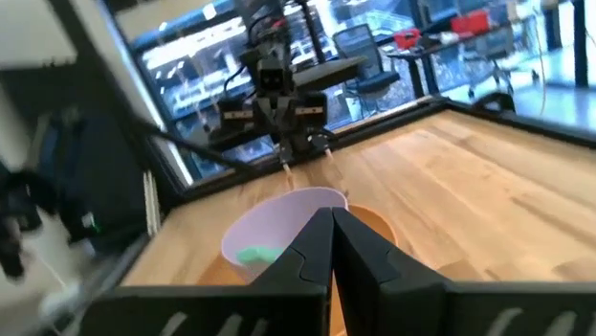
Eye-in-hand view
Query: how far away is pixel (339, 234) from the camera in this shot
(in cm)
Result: around 8.7 cm
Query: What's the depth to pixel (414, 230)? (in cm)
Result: around 38.8 cm
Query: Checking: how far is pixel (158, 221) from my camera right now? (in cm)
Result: around 69.8 cm
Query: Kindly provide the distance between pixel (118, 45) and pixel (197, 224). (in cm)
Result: around 329.1 cm
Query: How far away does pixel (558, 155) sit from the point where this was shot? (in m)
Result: around 0.421 m
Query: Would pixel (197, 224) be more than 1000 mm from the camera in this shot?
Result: no
